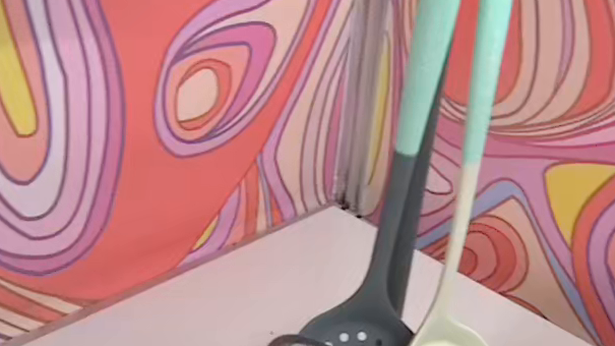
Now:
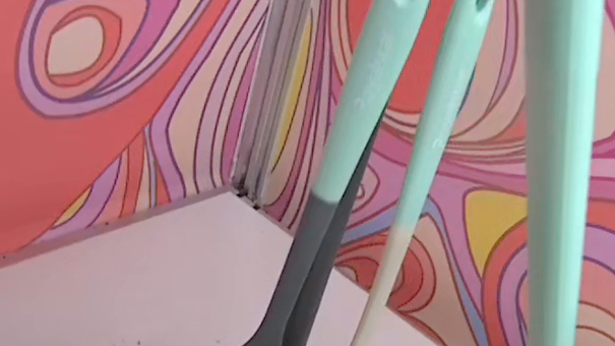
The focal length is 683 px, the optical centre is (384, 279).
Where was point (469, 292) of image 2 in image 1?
[560, 263]
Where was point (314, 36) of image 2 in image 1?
[391, 54]
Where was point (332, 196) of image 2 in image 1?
[411, 151]
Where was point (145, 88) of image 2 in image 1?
[254, 122]
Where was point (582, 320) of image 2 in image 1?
out of view
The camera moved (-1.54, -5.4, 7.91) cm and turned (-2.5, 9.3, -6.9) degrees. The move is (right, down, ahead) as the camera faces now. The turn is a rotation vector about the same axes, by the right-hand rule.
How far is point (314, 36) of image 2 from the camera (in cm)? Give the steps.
Match in image 1: (391, 54)
Lens distortion: small, but non-square pixels can throw off triangulation
Estimated depth ~ 84.1 cm
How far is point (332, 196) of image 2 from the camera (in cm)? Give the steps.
Match in image 1: (411, 151)
Lens distortion: small, but non-square pixels can throw off triangulation
Estimated depth ~ 32.3 cm
